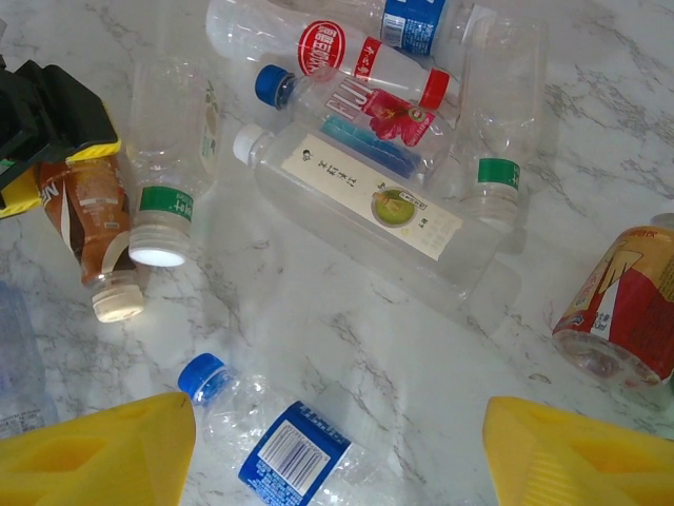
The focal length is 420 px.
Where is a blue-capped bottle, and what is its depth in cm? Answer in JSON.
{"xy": [401, 136], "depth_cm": 29.4}
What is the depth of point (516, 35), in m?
0.326
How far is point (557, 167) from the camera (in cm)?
33.8
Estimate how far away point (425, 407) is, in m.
0.283
